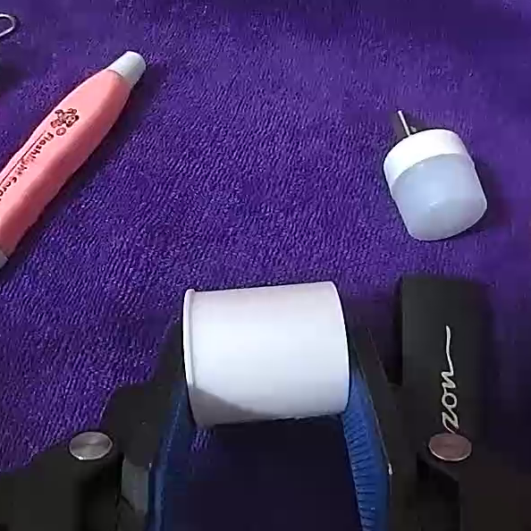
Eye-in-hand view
Q1. Does a 80 mm opening suffice to grasp the white cylinder at (265, 354) across its width?
A1. yes

Q2. the white cylinder at (265, 354) vs the purple towel, which is further away
A2. The more distant is the purple towel.

